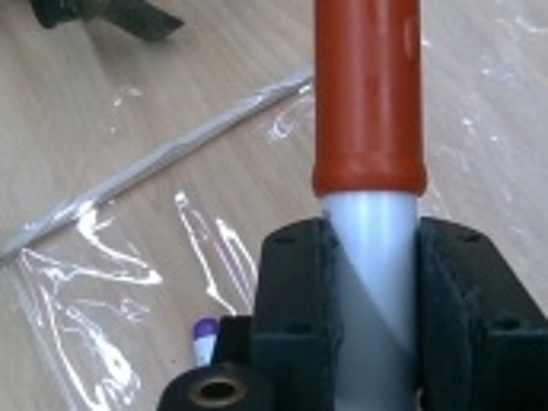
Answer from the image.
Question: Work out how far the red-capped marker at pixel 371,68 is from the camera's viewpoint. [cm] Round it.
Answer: 11 cm

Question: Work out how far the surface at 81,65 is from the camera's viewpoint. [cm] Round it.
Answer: 39 cm

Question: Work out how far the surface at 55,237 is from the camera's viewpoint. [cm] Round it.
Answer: 36 cm

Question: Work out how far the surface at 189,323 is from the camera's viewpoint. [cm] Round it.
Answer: 34 cm

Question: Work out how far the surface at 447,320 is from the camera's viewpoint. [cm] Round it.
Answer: 8 cm

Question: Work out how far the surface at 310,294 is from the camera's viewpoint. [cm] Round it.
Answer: 8 cm

